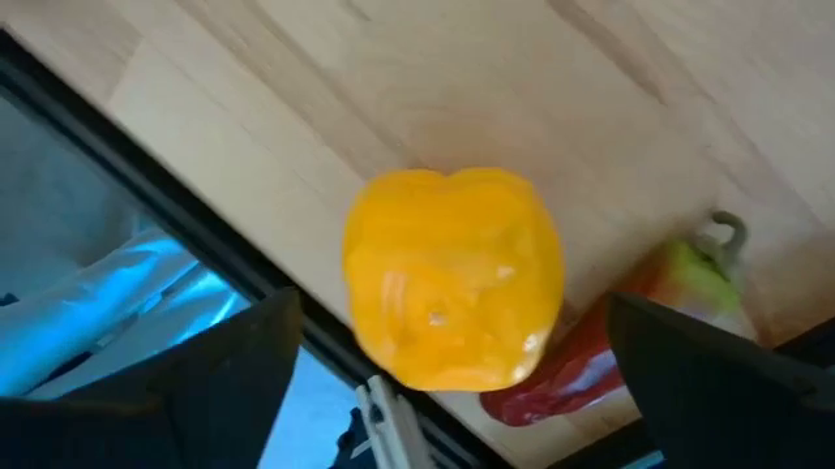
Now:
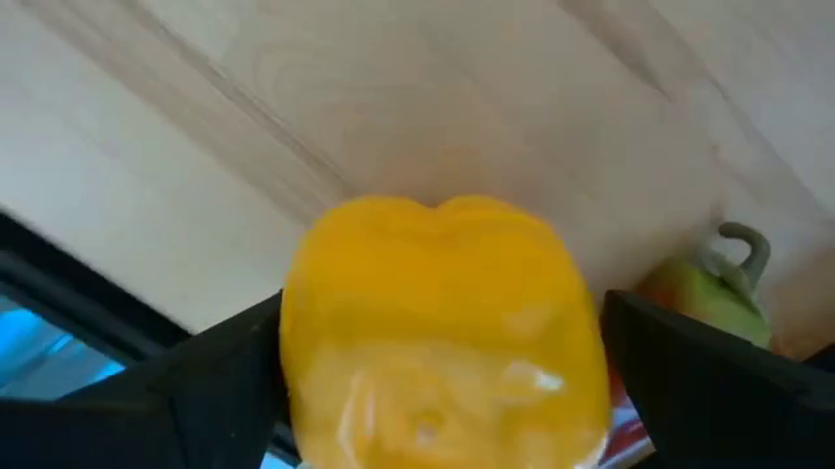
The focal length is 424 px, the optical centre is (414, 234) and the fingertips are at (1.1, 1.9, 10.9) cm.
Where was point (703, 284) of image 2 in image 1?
[687, 255]
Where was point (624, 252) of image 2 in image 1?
[628, 231]
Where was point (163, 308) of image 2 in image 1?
[276, 256]
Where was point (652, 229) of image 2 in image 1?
[653, 214]
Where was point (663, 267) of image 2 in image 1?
[660, 248]
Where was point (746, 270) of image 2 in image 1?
[727, 248]
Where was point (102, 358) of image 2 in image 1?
[235, 295]
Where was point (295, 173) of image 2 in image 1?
[377, 151]
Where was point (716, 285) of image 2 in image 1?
[699, 258]
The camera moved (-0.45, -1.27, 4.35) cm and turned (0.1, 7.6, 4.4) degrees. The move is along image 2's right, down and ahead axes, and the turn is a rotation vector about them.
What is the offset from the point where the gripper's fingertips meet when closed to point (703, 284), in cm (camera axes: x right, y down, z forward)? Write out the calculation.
Match in image 1: (687, 255)
Lens distortion: small
With the camera's turn undone = (687, 255) rotated by (-0.1, -7.6, -4.4) degrees = (614, 237)
Shift in x = 614 - 703 = -89 px
Pixels from centre = 614 - 414 = 200 px
Depth = (focal length * move right - pixels from centre * move ahead) / shift = (424 * (-0.45) - 200 * 4.35) / (-89) = (-190.8 - 870) / (-89) = -1060.8 / (-89) = 11.9 cm
Right of the camera = (x - centre x) * depth / focal length = (703 - 414) * 11.9 / 424 = 8.1 cm
Down from the camera = (y - centre y) * depth / focal length = (284 - 234) * 11.9 / 424 = 1.4 cm
From the fingertips = (right, down, depth) - fingertips = (8.1, 1.4, 11.9) - (1.1, 1.9, 10.9) = (7.0, -0.5, 1.0) cm
Would the fingertips close on that exact spot? no
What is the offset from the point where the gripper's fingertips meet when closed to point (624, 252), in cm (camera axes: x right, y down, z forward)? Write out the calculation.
Match in image 1: (628, 231)
Lens distortion: small
With the camera's turn undone = (628, 231) rotated by (-0.1, -7.6, -4.4) degrees = (561, 218)
Shift in x = 561 - 624 = -63 px
Pixels from centre = 561 - 414 = 147 px
Depth = (focal length * move right - pixels from centre * move ahead) / shift = (424 * (-0.45) - 147 * 4.35) / (-63) = (-190.8 - 639.45) / (-63) = -830.25 / (-63) = 13.2 cm
Right of the camera = (x - centre x) * depth / focal length = (624 - 414) * 13.2 / 424 = 6.5 cm
Down from the camera = (y - centre y) * depth / focal length = (252 - 234) * 13.2 / 424 = 0.6 cm
From the fingertips = (right, down, depth) - fingertips = (6.5, 0.6, 13.2) - (1.1, 1.9, 10.9) = (5.4, -1.3, 2.3) cm
Would the fingertips close on that exact spot? no
